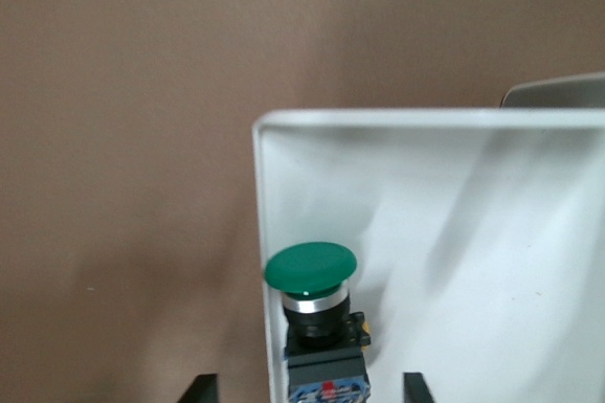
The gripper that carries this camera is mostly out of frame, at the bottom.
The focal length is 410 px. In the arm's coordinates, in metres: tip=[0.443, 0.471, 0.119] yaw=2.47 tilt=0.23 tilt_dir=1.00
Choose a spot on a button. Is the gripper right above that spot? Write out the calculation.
Button: pixel (314, 333)
Going straight down, the gripper lands at: (311, 367)
Gap right in the image ≈ 0.001 m
Gap up in the image ≈ 0.012 m
Image right, in the arm's axes = (cos(yaw), sin(yaw)) = (cos(2.47), sin(2.47)) = (-0.783, 0.622)
Image up, in the arm's axes = (-sin(yaw), cos(yaw)) = (-0.622, -0.783)
Move = gap right · image right + gap up · image up = 0.001 · (-0.783, 0.622) + 0.012 · (-0.622, -0.783) = (-0.008, -0.009) m
Target = tip + move = (0.443, 0.471) + (-0.008, -0.009) = (0.435, 0.462) m
Length of the move = √((-0.008)² + (-0.009)²) = 0.012 m
Lined up (within 0.02 m)? 0.012 < 0.02, so yes
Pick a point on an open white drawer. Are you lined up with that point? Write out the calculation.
Open white drawer: pixel (501, 248)
Going straight down, the gripper lands at: (311, 367)
Gap right in the image ≈ 0.104 m
Gap up in the image ≈ 0.032 m
Image right, in the arm's axes = (cos(yaw), sin(yaw)) = (cos(2.47), sin(2.47)) = (-0.783, 0.622)
Image up, in the arm's axes = (-sin(yaw), cos(yaw)) = (-0.622, -0.783)
Move = gap right · image right + gap up · image up = 0.104 · (-0.783, 0.622) + 0.032 · (-0.622, -0.783) = (-0.101, 0.040) m
Target = tip + move = (0.443, 0.471) + (-0.101, 0.040) = (0.342, 0.511) m
Length of the move = √((-0.101)² + 0.040²) = 0.109 m
Lined up (within 0.02 m)? 0.109 ≥ 0.02, so no
